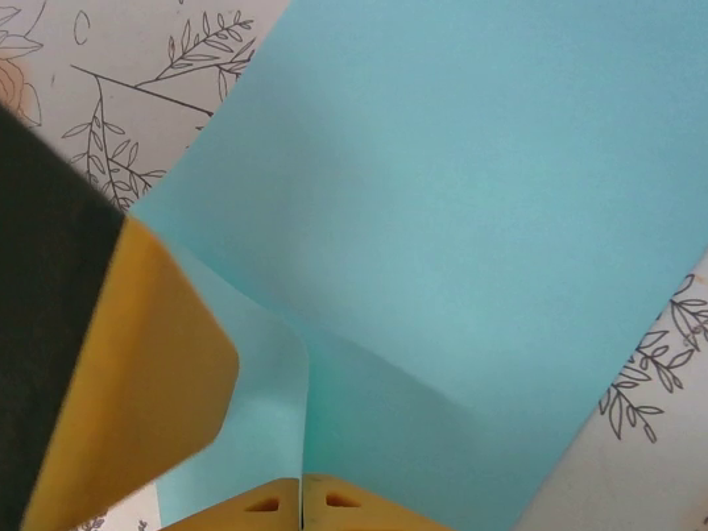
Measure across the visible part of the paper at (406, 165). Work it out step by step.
Physical span ~ 9.7 cm
Opposite edges: (255, 60), (644, 330)
Span in the image = sqrt((644 - 255)**2 + (330 - 60)**2) = 474 px
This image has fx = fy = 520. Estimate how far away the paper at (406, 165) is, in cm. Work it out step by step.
Distance from the camera = focal length * physical span / span in the image = 520 * 9.7 / 474 = 10.6 cm
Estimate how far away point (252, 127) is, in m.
0.117
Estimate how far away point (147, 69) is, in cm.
13.0
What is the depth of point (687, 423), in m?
0.080
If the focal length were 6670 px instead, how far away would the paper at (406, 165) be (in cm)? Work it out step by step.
Distance from the camera = focal length * physical span / span in the image = 6670 * 9.7 / 474 = 136.5 cm
